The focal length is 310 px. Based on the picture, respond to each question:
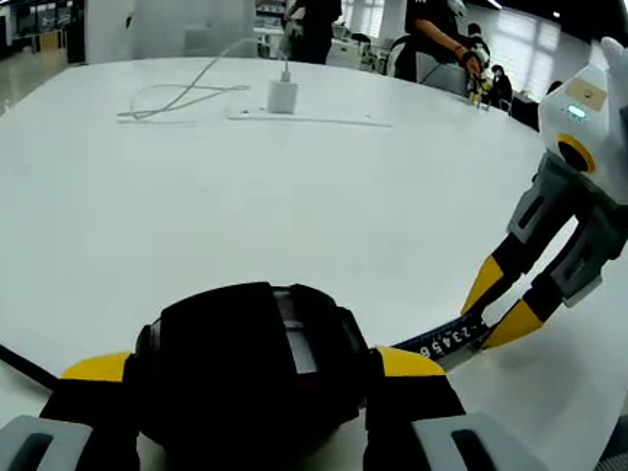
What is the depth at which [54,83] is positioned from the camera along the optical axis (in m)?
0.50

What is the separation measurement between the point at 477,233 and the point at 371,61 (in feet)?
18.25

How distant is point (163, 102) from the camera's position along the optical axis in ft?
1.44

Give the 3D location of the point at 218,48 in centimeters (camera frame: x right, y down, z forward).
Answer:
(-30.8, -64.4, 88.1)

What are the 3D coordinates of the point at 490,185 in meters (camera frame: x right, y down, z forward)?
(0.292, -0.074, 0.439)

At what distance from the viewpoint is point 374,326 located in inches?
7.72

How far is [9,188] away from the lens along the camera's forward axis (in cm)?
19.8

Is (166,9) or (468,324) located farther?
(166,9)

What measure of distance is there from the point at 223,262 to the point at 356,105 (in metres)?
0.53

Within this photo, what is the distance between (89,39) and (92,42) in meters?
0.07

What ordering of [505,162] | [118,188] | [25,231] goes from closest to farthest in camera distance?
1. [25,231]
2. [118,188]
3. [505,162]

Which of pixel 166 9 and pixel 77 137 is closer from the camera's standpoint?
pixel 77 137

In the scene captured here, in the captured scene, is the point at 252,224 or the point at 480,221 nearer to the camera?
the point at 252,224

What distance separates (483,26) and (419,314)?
256.30 inches

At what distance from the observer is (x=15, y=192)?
0.20 metres

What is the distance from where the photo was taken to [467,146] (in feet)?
1.90

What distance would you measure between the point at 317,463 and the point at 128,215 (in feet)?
0.73

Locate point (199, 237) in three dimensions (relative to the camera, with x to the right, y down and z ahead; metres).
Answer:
(-0.086, 0.002, 0.221)

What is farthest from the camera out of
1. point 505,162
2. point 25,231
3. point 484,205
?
point 505,162

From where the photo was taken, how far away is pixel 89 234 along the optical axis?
0.19 m

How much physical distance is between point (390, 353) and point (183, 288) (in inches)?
5.37

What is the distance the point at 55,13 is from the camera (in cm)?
252.1

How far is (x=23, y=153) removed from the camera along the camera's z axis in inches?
9.76
